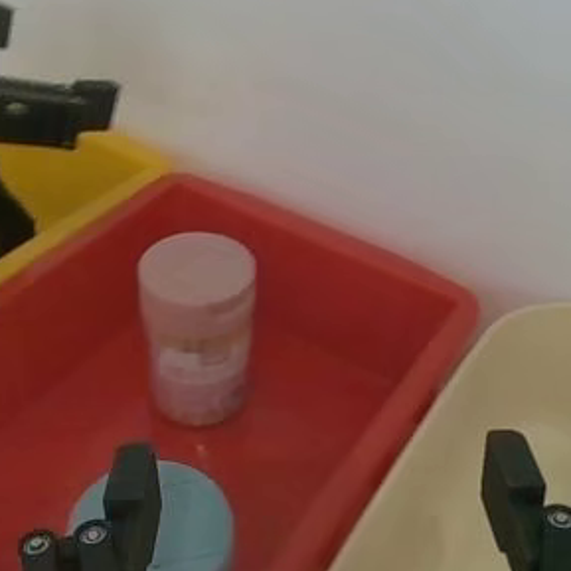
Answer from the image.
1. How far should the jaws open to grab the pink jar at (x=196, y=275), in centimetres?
The estimated width of the pink jar at (x=196, y=275) is 4.4 centimetres.
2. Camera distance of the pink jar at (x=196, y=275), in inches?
The pink jar at (x=196, y=275) is at a depth of 12.9 inches.
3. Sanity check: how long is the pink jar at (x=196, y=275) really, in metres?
A ruler laid along the pink jar at (x=196, y=275) would read about 0.089 metres.
